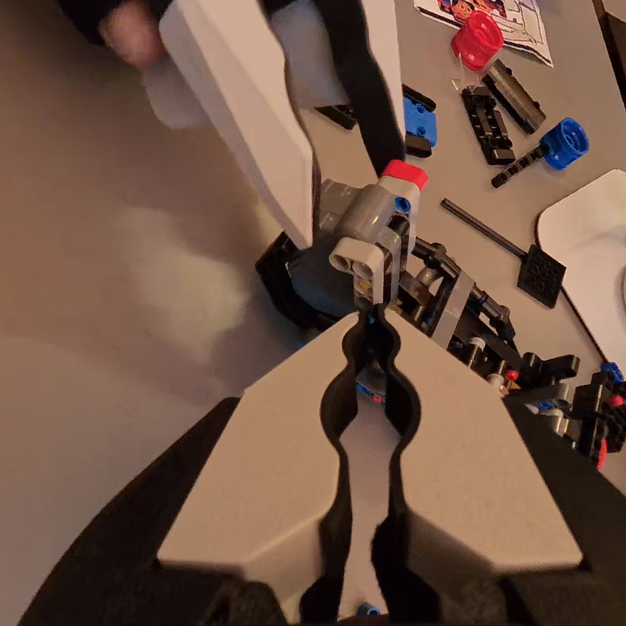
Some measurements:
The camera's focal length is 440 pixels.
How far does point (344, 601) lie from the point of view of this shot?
approx. 17 cm
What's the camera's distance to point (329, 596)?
approx. 17 cm
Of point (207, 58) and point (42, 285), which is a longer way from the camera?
point (42, 285)
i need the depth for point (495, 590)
approx. 5 cm
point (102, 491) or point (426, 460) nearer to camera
point (426, 460)
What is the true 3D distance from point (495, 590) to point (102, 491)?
approx. 15 cm
